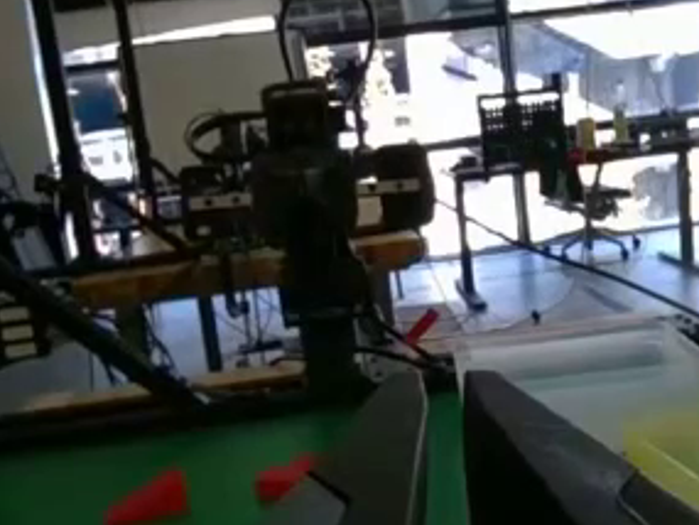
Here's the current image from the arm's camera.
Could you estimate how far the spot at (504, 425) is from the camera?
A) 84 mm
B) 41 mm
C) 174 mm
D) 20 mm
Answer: A
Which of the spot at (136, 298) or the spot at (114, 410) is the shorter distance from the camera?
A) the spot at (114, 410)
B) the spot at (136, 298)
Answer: A
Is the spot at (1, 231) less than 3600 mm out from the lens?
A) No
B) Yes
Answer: B
